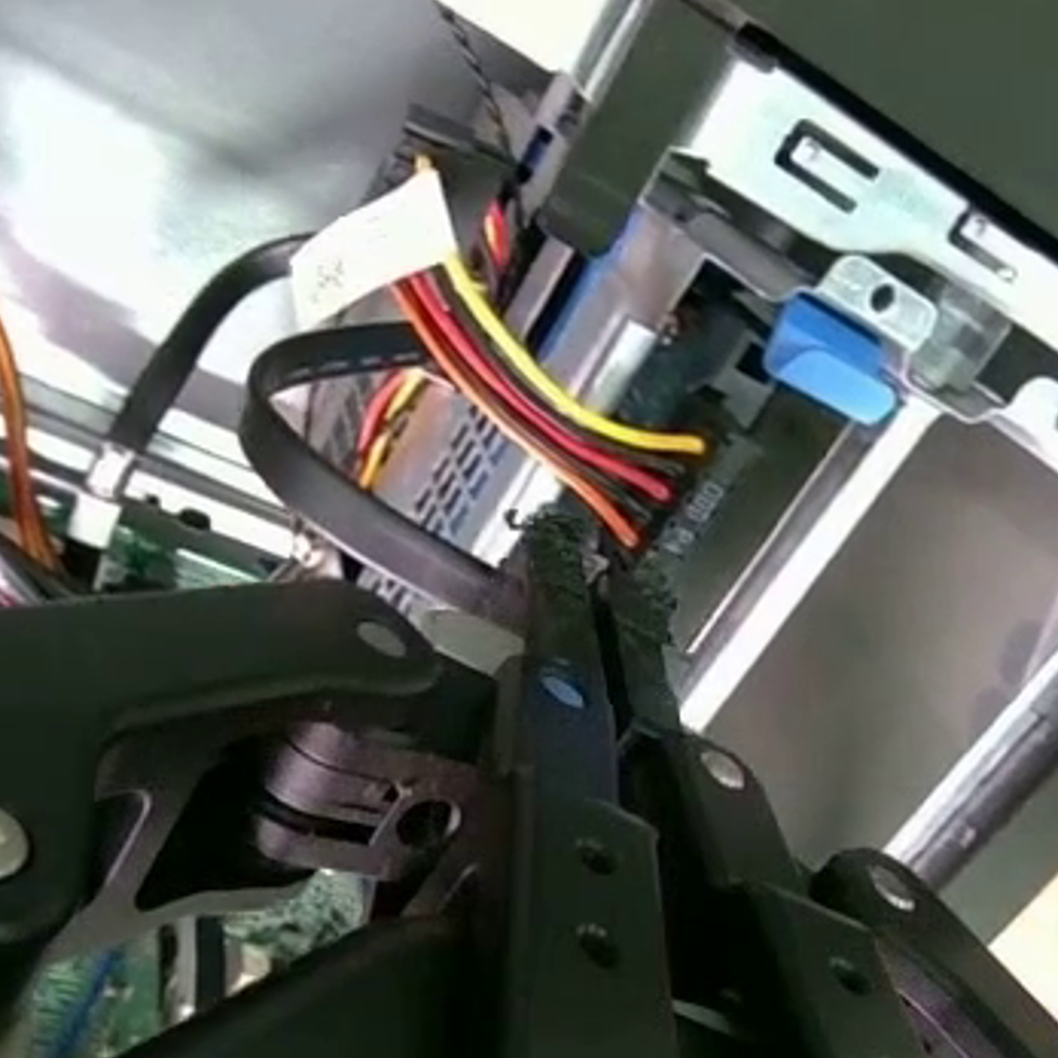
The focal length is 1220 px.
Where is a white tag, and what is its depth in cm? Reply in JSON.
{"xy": [400, 233], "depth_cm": 15.9}
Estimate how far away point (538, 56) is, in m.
0.118
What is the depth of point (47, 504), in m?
0.294
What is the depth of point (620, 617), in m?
0.145
